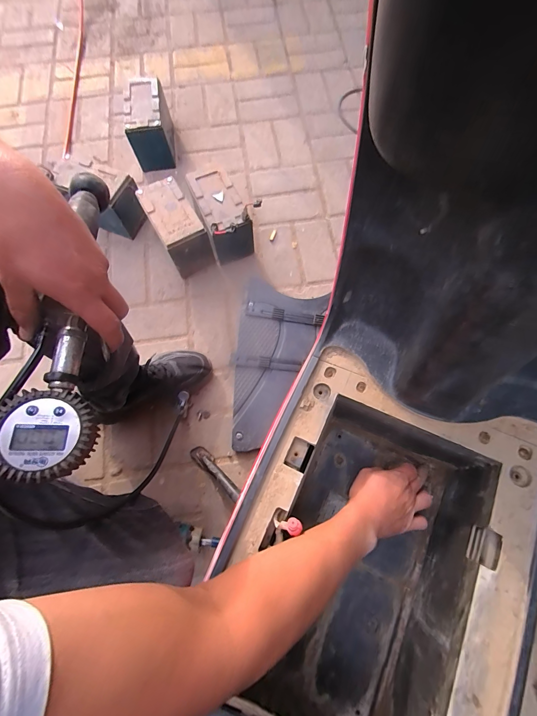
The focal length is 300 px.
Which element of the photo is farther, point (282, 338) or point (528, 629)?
point (282, 338)

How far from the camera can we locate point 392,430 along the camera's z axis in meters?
0.439

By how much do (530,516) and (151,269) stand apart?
863 mm

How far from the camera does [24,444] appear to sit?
0.775 ft

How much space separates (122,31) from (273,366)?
1393 millimetres

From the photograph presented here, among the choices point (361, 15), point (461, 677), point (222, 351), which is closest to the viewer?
point (461, 677)

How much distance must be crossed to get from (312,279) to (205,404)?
1.335 feet

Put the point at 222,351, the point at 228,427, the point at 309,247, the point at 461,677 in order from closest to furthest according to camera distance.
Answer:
the point at 461,677 < the point at 228,427 < the point at 222,351 < the point at 309,247

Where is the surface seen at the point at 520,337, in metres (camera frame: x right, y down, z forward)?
(0.206, -0.017, 0.248)

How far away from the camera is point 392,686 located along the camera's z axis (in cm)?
38.9

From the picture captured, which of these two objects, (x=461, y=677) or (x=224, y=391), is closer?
(x=461, y=677)

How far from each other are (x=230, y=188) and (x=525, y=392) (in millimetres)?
686

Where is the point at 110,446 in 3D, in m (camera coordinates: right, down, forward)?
(-0.346, 0.194, 0.663)

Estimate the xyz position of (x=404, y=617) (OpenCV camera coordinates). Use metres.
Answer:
(0.192, 0.365, 0.427)

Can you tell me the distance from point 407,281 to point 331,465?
331mm

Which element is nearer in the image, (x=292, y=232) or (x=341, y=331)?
(x=341, y=331)

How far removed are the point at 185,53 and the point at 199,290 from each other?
2.985 feet

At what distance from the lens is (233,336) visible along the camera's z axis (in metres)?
0.740

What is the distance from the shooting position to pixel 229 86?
0.991 meters

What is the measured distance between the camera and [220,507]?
0.617 metres

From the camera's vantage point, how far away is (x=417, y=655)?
0.369 metres

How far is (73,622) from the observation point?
17.8 centimetres

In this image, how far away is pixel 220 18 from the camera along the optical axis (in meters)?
1.105
